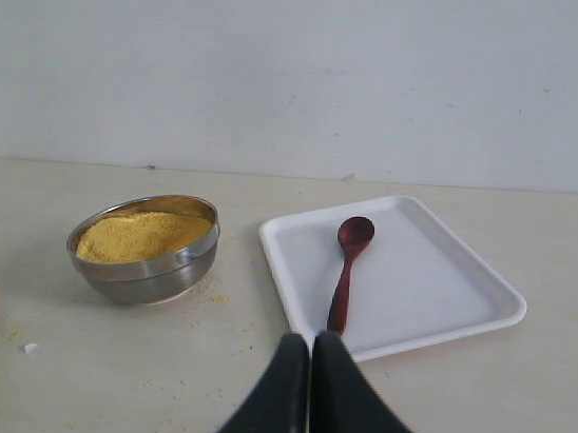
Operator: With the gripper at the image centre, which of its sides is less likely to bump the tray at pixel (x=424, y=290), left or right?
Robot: Left.
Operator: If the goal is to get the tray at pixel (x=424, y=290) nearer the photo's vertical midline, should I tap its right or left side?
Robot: Right.
